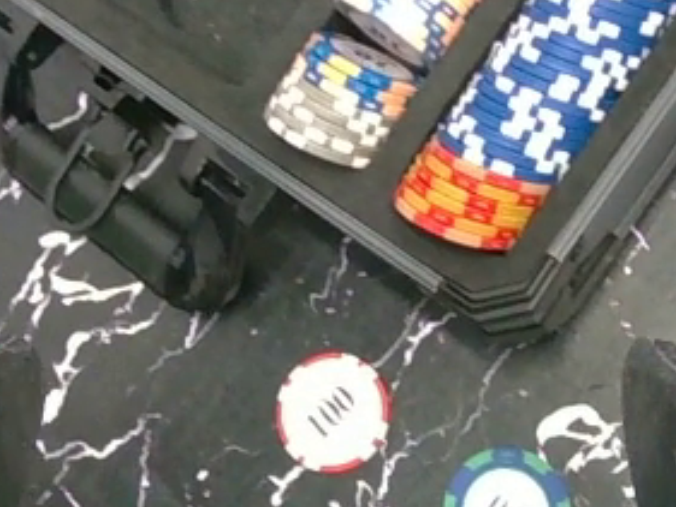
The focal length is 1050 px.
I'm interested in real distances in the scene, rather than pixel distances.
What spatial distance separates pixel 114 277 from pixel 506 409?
159mm

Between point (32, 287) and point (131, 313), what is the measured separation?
0.155 ft

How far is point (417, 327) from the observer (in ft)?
1.149

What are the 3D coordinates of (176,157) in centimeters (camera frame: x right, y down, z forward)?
(-5.8, -3.5, 38.2)

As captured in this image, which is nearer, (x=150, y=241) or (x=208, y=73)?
(x=208, y=73)

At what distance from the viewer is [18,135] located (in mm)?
404

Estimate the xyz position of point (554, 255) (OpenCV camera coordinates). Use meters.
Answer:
(0.060, 0.001, 0.285)

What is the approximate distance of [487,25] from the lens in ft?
1.013

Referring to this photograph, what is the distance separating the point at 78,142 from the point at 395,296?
131 mm

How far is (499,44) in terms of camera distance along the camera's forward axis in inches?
11.82

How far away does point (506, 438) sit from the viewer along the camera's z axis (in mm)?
331

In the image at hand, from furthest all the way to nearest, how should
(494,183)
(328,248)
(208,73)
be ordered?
(328,248)
(208,73)
(494,183)

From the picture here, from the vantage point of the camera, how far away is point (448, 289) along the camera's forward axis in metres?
0.294

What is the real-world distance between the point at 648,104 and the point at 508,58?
0.138 ft

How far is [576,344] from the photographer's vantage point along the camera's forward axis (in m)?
0.330

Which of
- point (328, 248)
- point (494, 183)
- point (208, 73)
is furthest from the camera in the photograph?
point (328, 248)

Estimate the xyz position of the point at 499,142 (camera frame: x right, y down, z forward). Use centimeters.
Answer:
(4.5, -3.1, 28.6)

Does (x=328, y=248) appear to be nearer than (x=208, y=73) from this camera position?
No

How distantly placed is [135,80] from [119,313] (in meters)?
0.091

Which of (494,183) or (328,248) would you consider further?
(328,248)

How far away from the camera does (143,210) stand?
375 millimetres

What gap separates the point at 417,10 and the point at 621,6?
2.31 inches

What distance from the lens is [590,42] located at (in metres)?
0.285
